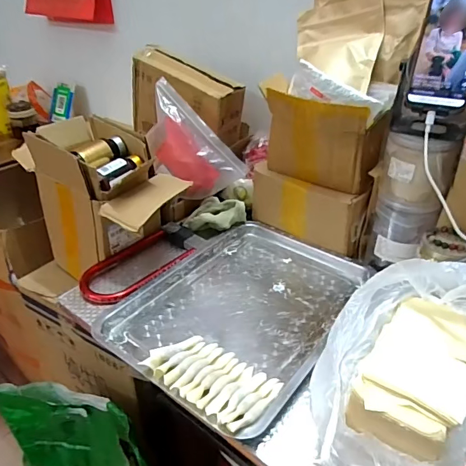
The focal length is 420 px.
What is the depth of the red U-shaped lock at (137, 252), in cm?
72.6
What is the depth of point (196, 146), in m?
0.769
